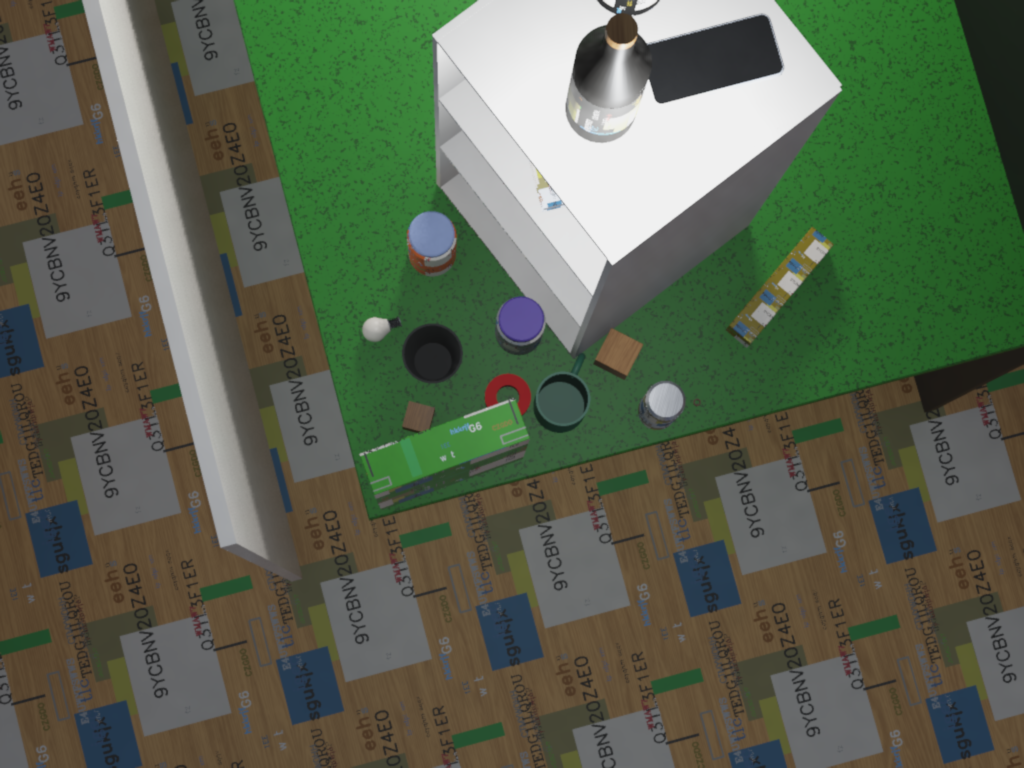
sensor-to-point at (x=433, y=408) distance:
3.04 m
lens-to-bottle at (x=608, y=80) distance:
2.15 m
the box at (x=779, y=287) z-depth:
3.07 m
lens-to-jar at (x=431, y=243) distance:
2.96 m
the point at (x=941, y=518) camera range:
3.96 m
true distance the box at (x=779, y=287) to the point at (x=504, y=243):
0.38 m
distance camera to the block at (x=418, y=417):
3.04 m
